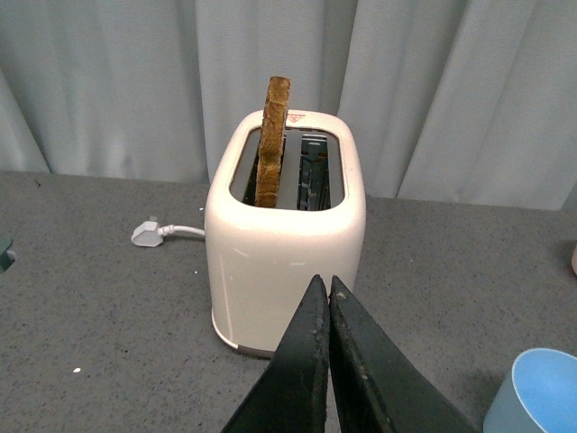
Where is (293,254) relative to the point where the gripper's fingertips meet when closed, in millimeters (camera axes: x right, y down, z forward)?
(-6, 5, 156)

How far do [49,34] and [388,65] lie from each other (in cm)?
45.3

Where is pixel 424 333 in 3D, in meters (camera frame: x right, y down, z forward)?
(0.144, 0.118, 0.378)

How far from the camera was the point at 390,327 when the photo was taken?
0.38 metres

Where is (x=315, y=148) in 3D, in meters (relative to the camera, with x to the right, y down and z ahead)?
(0.028, -0.076, 0.375)

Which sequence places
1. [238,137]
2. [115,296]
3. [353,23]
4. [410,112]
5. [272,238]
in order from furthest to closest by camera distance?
[410,112], [353,23], [115,296], [238,137], [272,238]

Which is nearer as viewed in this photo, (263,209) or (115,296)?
(263,209)

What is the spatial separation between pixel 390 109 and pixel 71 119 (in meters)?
0.48

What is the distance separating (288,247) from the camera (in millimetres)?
254

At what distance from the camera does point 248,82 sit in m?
0.49

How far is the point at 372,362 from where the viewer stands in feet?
0.22

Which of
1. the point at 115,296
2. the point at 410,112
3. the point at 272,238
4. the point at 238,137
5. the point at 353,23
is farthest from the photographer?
the point at 410,112

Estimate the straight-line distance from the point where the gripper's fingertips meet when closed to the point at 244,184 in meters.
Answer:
0.20

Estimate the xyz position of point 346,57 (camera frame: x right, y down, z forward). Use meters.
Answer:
(0.078, -0.218, 0.476)

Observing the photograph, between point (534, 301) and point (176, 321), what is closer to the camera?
point (176, 321)

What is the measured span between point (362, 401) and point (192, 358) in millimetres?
308

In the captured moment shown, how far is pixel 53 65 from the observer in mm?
506

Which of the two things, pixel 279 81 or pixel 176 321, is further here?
pixel 176 321

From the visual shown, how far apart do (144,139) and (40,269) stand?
240mm

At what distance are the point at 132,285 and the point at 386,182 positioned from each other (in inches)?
15.37

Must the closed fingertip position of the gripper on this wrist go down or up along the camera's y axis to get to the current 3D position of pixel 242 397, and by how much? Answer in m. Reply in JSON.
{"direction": "down", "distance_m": 0.135}

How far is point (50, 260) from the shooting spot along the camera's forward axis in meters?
0.44

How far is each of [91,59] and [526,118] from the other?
60.3 centimetres

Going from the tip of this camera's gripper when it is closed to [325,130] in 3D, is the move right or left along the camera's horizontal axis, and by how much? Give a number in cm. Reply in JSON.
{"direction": "right", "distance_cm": 3.0}

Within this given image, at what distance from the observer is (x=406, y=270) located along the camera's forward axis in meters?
0.45

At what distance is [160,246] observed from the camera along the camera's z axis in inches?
18.30

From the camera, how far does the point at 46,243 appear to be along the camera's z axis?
46.3cm
